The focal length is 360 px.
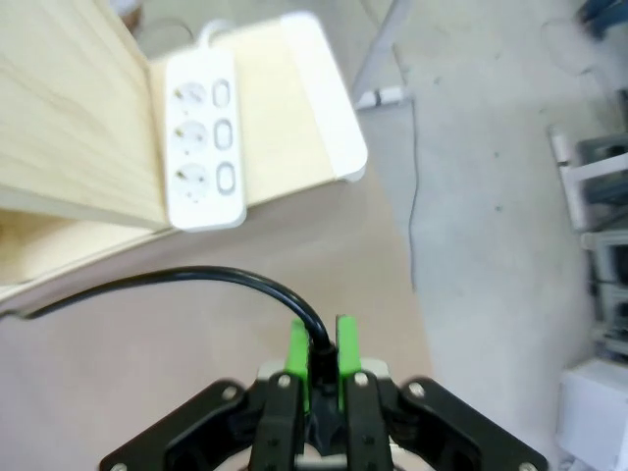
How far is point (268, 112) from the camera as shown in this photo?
346mm

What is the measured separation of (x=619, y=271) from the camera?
1.207 meters

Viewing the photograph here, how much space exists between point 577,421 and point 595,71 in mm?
1982

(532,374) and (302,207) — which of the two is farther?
(532,374)

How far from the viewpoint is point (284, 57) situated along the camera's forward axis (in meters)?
0.348

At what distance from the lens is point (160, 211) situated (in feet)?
0.937

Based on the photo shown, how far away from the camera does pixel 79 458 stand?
362 millimetres

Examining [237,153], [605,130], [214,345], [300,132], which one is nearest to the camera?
[237,153]

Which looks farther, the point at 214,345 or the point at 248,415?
the point at 214,345

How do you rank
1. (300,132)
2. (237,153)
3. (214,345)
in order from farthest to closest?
(214,345), (300,132), (237,153)

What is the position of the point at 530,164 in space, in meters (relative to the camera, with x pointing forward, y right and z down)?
(1.394, 0.989, -0.359)

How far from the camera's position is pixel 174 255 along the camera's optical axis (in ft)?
1.268

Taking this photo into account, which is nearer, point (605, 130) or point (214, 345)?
point (214, 345)

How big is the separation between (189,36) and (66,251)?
130.1 centimetres

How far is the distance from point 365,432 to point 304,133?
31.2 cm

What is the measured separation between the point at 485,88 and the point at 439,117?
1.032ft

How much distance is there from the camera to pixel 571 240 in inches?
55.32

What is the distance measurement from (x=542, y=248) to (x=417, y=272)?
64.6cm

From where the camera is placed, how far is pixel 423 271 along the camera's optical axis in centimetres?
133.1

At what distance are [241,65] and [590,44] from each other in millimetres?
2436

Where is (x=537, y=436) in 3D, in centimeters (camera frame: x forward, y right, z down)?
(133.4, 111.1, 96.6)

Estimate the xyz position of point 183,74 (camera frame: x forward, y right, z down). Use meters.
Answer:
(0.303, -0.127, -0.164)

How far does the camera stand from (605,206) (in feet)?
4.633
